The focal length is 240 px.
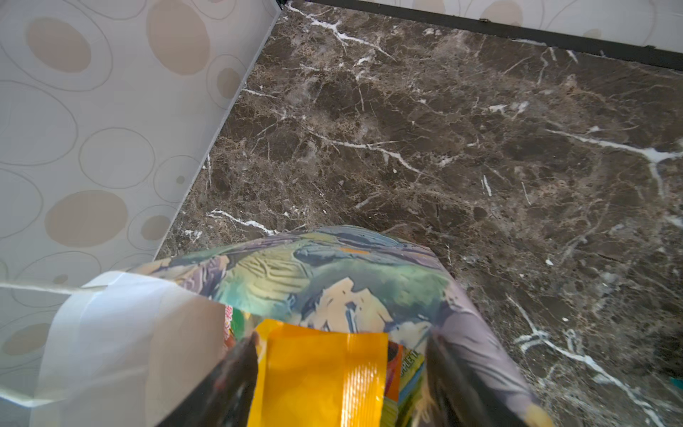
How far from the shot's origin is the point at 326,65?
42.6 cm

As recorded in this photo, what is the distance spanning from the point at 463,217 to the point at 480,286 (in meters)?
0.08

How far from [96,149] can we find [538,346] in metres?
0.67

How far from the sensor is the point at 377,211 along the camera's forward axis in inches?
13.68

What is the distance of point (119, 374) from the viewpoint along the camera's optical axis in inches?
5.90

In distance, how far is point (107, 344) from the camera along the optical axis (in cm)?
14.5

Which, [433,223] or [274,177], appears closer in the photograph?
[433,223]

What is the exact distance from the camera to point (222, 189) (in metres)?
0.46

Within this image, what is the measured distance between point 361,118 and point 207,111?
1.150 feet

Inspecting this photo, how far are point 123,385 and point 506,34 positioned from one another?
0.54 meters

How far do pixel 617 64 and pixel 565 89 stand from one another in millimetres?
56

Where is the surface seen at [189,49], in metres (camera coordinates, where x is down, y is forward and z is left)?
(-0.278, 0.438, 0.280)

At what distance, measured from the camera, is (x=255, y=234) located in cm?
41.2

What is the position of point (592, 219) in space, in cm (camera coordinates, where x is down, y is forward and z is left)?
(0.8, 26.5, -27.9)

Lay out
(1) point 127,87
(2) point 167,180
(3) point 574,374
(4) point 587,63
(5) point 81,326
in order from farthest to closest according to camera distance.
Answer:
(2) point 167,180, (1) point 127,87, (4) point 587,63, (3) point 574,374, (5) point 81,326

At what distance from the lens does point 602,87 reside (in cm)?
28.4

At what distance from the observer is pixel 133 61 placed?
0.38m

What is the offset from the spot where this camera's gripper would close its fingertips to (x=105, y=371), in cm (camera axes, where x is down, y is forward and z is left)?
(4.1, 5.1, 14.2)

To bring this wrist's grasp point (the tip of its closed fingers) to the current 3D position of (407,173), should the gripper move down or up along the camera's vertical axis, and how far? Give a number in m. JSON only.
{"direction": "up", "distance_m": 0.102}

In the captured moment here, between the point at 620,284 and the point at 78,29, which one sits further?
the point at 78,29

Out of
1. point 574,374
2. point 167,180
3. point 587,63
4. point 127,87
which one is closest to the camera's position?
point 574,374

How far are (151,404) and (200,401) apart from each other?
5.90 inches

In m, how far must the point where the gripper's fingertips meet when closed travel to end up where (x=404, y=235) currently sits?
0.25

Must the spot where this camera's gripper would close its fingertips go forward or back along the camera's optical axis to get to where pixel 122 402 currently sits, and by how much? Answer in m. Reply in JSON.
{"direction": "forward", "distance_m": 0.053}

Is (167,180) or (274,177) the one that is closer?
(274,177)

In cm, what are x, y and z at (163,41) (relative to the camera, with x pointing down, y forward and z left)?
(-26.9, 40.4, 30.1)

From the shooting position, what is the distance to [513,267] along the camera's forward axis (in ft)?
0.92
